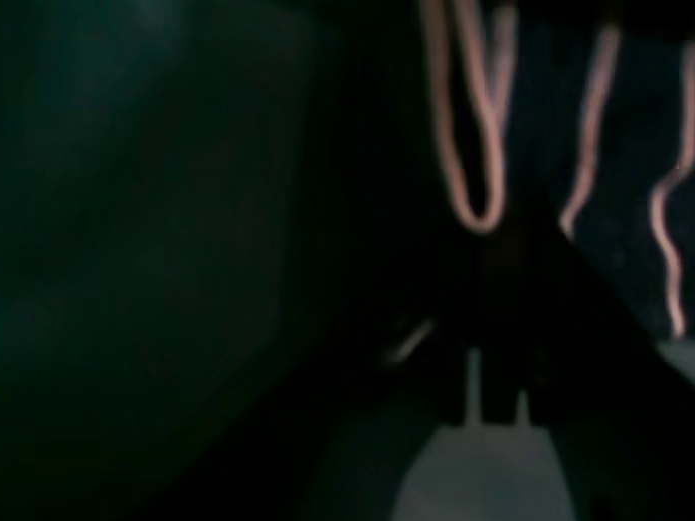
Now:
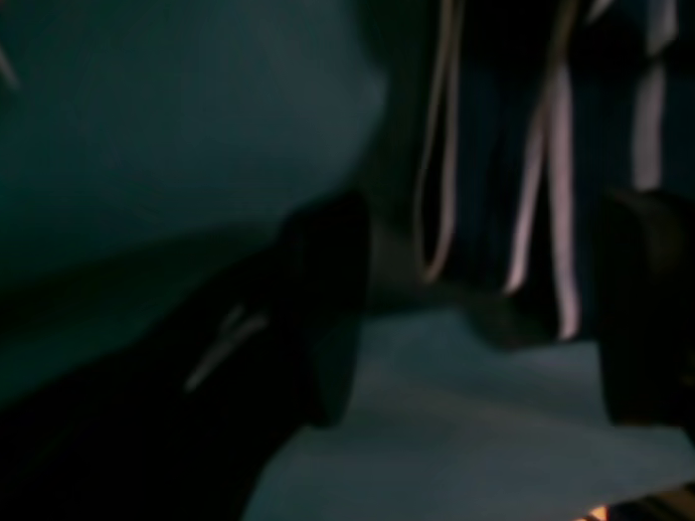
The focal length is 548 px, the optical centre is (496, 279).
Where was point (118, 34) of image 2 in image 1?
[40, 285]
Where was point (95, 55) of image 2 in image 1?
[6, 309]
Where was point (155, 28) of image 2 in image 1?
[88, 276]
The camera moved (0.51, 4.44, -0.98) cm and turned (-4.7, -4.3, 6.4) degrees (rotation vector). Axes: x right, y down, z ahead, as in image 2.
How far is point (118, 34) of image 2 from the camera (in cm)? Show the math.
Match in image 1: (40, 285)
Lens distortion: small
Corrected for the turn = (40, 285) rotated by (4.7, 4.3, -6.4) degrees = (107, 287)
Parallax in y = 287 - 34 = 253 px
Pixels from centre = 287 - 279 = 8 px
Depth = (focal length * move down - pixels from centre * move ahead) / parallax = (548 * 4.44 - 8 * (-0.98)) / 253 = (2433.12 - (-7.84)) / 253 = 2440.96 / 253 = 9.6 cm
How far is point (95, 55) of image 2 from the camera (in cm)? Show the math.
Match in image 1: (6, 309)
Lens distortion: too large to triangulate
Depth ~ 9.4 cm
